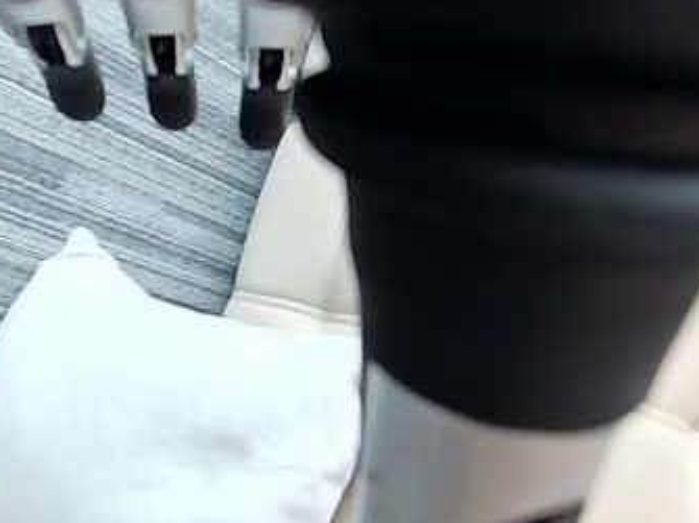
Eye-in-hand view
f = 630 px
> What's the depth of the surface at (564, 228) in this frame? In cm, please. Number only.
5.2
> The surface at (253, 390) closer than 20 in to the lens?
yes
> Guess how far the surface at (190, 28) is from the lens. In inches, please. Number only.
6.3
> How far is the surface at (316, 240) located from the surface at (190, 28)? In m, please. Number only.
0.388
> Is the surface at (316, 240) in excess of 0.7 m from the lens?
no
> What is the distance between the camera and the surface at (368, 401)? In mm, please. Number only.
73
